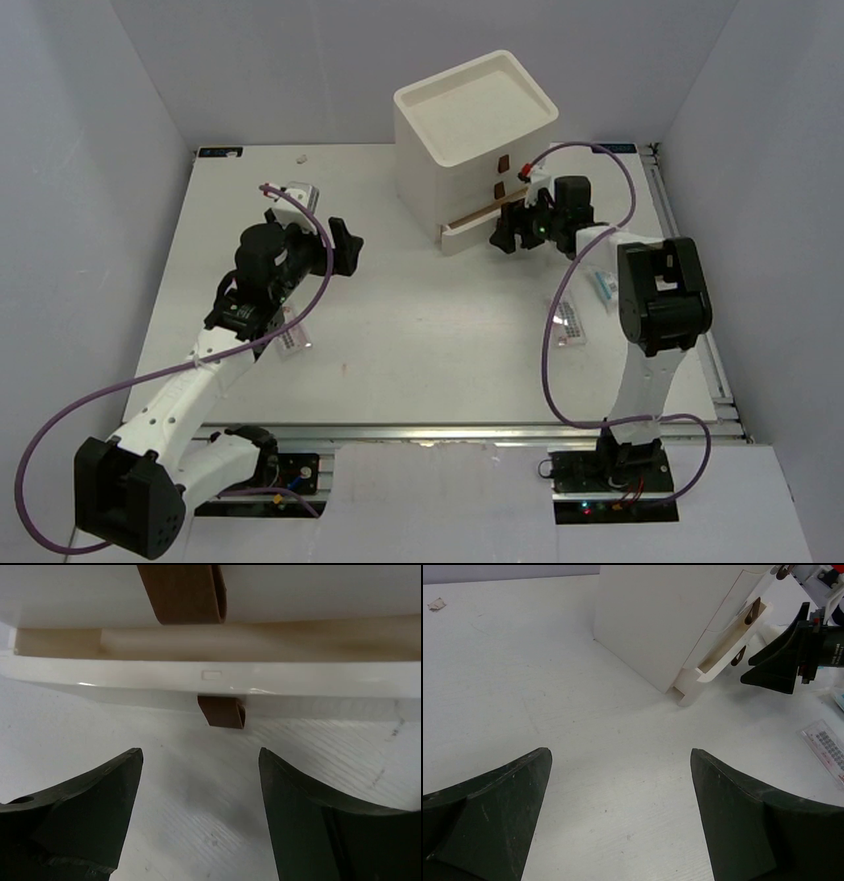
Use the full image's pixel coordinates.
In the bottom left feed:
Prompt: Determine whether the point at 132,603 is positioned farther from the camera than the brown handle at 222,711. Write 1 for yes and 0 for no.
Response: 0

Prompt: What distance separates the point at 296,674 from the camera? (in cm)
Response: roughly 10.5 centimetres

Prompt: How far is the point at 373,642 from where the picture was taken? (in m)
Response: roughly 0.151 metres

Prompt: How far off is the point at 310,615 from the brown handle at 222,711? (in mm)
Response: roughly 60 millimetres

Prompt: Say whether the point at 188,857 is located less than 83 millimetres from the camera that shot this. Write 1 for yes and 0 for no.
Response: 0

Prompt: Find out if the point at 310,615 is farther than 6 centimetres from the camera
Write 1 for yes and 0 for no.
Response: 1

